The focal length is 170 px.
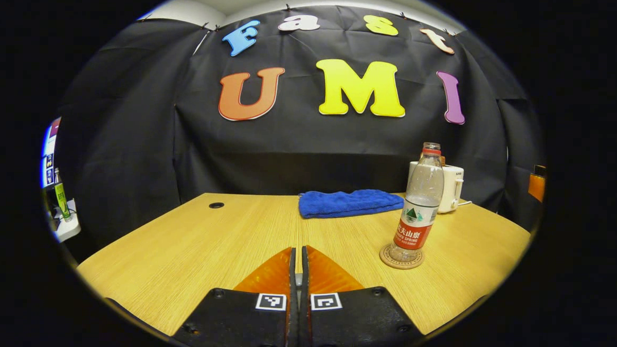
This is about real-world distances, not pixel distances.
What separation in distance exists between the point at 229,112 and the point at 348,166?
55.3cm

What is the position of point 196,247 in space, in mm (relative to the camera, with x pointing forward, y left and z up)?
(246, 216, -164)

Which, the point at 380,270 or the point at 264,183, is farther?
the point at 264,183

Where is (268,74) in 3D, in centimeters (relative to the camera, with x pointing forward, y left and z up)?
(61.3, 16.8, 50.0)

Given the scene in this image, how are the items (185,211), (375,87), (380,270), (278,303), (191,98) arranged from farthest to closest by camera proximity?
(191,98)
(375,87)
(185,211)
(380,270)
(278,303)

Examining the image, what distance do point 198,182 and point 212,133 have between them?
0.893 feet

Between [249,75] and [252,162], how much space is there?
46.9 cm

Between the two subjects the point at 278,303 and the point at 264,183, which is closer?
the point at 278,303

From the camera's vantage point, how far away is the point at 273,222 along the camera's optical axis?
402 millimetres

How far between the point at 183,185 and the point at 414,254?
3.010 feet

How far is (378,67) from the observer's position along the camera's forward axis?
21.20 inches

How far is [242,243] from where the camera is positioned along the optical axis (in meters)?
0.290

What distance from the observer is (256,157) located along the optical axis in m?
0.629

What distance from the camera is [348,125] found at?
1.922 feet

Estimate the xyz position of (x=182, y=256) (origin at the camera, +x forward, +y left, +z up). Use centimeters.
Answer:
(20.8, 22.6, -17.0)

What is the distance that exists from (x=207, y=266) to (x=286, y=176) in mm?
470

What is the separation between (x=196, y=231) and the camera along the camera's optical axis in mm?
310

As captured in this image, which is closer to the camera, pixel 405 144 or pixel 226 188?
pixel 405 144

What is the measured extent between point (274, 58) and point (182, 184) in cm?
82.2

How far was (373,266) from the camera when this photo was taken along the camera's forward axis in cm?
22.3

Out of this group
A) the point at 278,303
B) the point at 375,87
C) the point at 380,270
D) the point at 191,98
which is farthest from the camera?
the point at 191,98

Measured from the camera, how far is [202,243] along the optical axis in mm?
268

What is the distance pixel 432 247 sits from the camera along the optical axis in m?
0.238
